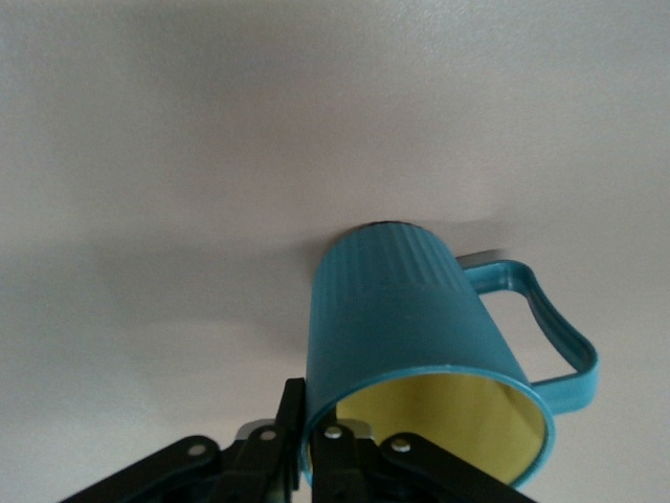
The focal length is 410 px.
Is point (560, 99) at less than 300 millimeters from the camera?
Yes.
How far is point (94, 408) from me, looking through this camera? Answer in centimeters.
24.8 centimeters.
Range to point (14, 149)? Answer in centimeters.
16.6 centimeters.
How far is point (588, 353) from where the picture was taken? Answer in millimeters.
152 millimeters.
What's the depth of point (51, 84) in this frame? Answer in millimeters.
153 millimeters.
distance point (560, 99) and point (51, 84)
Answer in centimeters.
19.8 centimeters.
